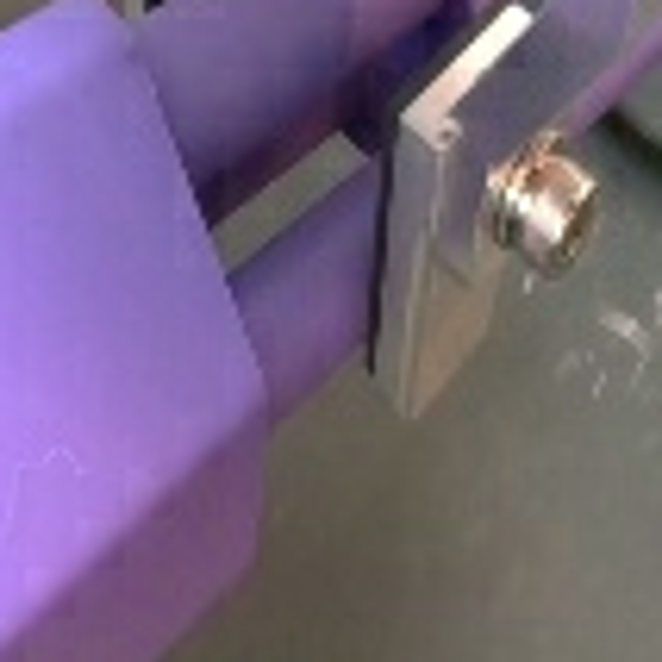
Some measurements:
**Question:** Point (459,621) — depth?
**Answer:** The camera is 205mm from point (459,621).

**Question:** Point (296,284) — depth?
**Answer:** The camera is 125mm from point (296,284).

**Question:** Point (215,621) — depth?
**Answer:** The camera is 201mm from point (215,621).

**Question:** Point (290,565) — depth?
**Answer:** The camera is 209mm from point (290,565).

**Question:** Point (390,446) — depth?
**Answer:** The camera is 226mm from point (390,446).

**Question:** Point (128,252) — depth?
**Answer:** The camera is 97mm from point (128,252).

